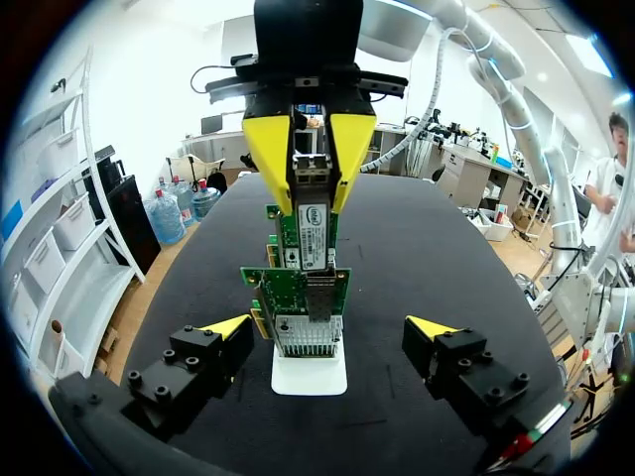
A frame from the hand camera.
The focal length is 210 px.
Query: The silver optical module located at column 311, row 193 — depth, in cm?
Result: 9.8 centimetres
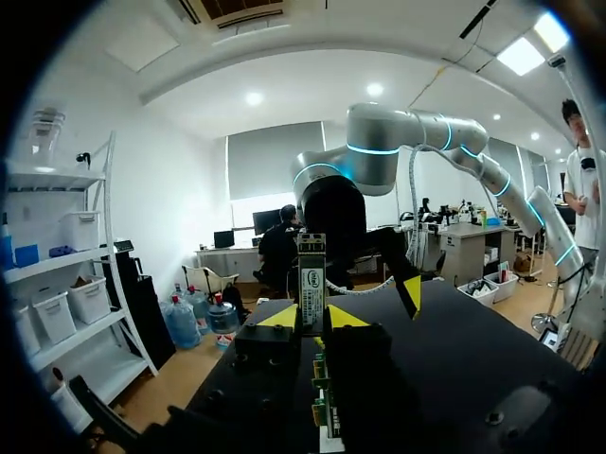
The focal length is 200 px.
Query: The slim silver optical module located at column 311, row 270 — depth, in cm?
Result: 10.2 centimetres
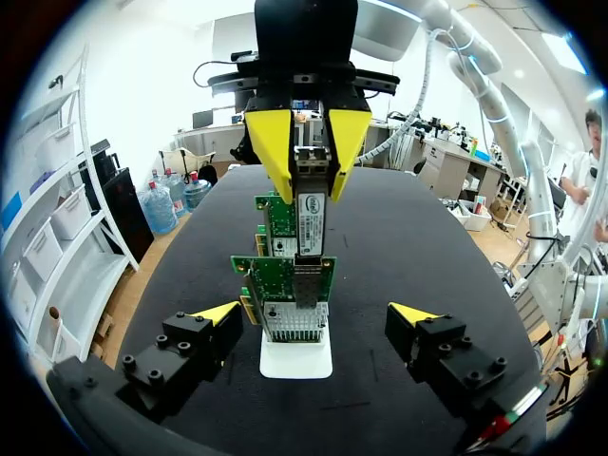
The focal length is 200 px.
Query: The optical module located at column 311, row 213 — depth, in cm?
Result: 10.6 centimetres
